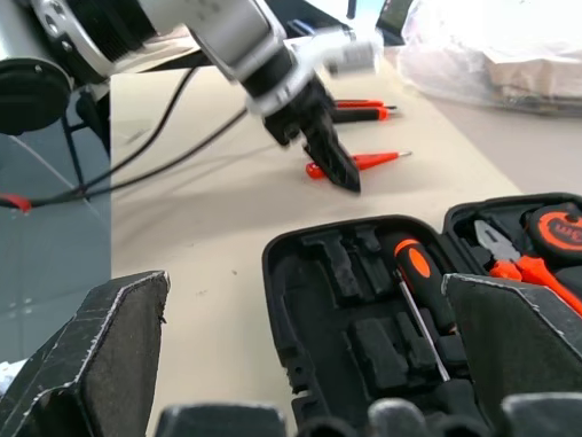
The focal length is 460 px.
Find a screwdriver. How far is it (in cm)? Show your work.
Pixel: (422, 274)
Opposite edges: (411, 289), (441, 270)
Apparent size = √((441 - 411)² + (289 - 270)²) = 36 px
True size ≈ 2.6 cm
Distance from the camera = focal length × true size / apparent size = 460 × 2.6 / 36 = 33.2 cm
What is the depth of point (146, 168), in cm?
46.7
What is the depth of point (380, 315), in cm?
32.1
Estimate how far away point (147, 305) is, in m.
0.089
